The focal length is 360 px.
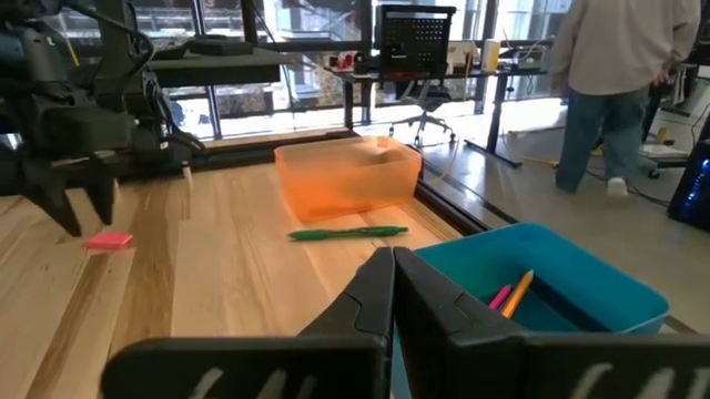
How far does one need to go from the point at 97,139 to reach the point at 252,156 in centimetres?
31.6

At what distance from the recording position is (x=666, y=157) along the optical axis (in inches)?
114.08

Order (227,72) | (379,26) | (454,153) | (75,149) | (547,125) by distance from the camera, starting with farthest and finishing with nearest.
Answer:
(547,125)
(454,153)
(379,26)
(227,72)
(75,149)

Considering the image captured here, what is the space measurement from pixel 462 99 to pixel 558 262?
3651 mm

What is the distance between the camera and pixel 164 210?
0.48 meters

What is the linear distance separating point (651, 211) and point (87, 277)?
298.4cm

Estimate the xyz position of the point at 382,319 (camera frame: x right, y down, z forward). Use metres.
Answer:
(0.004, 0.021, 0.063)

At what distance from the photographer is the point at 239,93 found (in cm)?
338.4

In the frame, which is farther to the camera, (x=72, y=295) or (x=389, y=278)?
(x=72, y=295)

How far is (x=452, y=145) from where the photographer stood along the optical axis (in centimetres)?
356.6

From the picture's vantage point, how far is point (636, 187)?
8.768 feet

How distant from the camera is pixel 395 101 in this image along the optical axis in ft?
12.14

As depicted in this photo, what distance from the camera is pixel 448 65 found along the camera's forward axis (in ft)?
8.21

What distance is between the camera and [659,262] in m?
1.85

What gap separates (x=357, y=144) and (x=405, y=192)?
0.13m

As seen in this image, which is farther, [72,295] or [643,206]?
[643,206]

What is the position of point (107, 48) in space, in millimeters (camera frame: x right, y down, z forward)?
(-332, -198, 463)

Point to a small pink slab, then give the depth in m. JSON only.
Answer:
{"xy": [109, 241], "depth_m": 0.400}
